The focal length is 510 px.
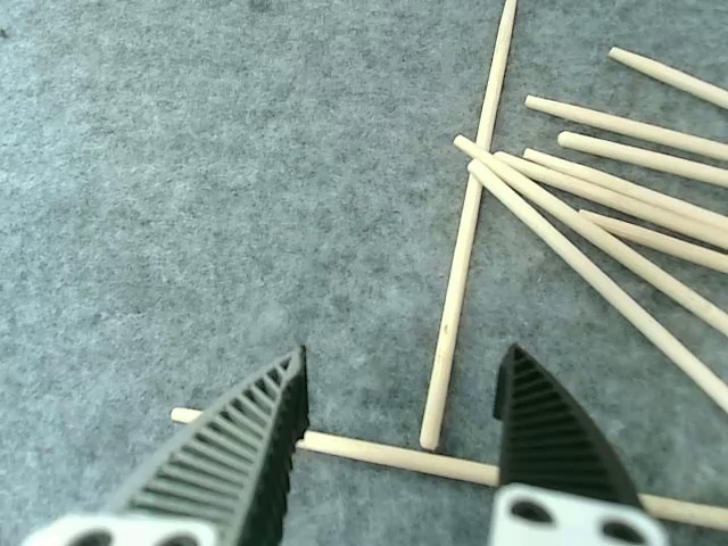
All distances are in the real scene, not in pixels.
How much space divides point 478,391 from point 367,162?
97 mm

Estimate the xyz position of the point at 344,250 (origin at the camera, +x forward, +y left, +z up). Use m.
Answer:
(0.191, 0.007, 0.009)

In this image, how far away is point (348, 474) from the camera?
0.165m

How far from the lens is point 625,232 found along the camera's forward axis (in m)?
0.179

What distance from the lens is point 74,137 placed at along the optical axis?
0.222 m

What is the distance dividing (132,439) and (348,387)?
76 millimetres

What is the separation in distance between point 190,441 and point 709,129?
0.209 metres

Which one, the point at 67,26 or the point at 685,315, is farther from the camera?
the point at 67,26

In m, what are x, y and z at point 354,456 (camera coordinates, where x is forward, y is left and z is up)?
(0.164, 0.003, -0.058)

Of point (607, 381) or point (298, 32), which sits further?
point (298, 32)

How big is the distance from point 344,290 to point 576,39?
0.143 metres

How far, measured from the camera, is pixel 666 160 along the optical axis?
0.186m

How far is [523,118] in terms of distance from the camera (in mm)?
203

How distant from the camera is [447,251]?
187 mm

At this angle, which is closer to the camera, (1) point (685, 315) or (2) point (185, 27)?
(1) point (685, 315)

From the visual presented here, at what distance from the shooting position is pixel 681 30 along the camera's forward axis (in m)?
0.211

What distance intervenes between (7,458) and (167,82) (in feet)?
0.529

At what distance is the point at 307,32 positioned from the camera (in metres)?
0.230

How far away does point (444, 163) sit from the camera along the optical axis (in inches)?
7.86

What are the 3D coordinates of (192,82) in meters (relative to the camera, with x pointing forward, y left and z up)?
(0.227, 0.075, 0.084)

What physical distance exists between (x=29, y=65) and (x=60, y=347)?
0.142 meters
